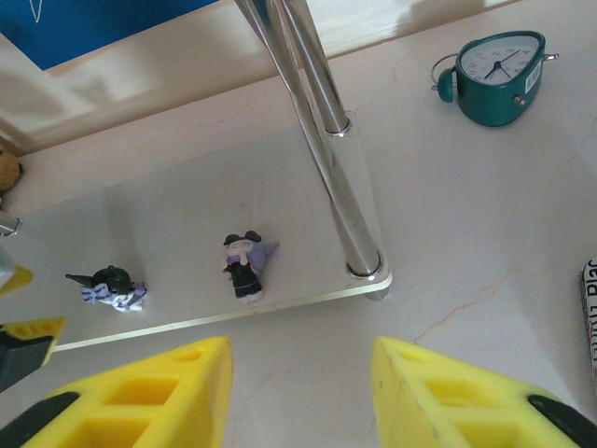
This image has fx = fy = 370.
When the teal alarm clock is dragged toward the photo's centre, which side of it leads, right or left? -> left
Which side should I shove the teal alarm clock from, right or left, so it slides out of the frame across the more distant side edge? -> right
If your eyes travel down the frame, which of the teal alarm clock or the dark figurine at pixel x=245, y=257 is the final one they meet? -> the dark figurine
